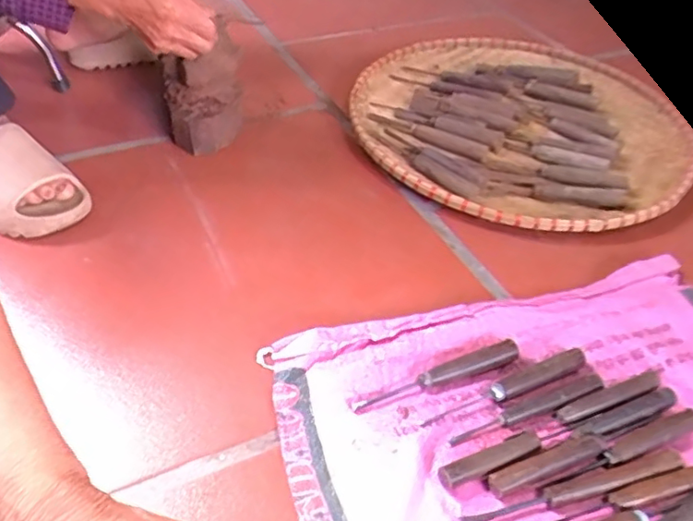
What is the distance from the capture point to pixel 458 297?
65.2cm

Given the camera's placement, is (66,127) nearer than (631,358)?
No

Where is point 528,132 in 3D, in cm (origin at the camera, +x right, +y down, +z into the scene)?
(25.4, -17.9, 86.3)

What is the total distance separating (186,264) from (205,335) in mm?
108

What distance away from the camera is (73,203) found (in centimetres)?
71.6

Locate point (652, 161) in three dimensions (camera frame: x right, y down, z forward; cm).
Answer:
(41.2, -13.3, 83.2)

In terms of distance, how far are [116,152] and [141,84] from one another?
0.593 ft

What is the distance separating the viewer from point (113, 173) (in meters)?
0.81

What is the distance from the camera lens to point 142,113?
0.92m

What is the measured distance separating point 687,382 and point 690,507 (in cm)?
12.5

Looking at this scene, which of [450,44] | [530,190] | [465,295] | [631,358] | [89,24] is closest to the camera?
[631,358]

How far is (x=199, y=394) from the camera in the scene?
0.57 metres

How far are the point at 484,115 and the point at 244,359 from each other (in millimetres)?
515

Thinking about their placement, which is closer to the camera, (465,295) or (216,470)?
(216,470)

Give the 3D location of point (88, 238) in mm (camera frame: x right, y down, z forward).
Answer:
(-304, -25, 717)

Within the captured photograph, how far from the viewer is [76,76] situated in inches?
38.06

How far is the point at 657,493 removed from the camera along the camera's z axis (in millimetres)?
503

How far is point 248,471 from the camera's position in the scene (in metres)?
0.52

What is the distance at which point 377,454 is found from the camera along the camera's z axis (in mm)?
531

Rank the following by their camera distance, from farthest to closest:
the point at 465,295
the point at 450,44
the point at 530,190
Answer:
the point at 450,44
the point at 530,190
the point at 465,295

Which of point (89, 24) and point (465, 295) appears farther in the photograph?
point (89, 24)

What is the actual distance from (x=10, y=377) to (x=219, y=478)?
259 millimetres

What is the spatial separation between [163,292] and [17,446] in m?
0.39
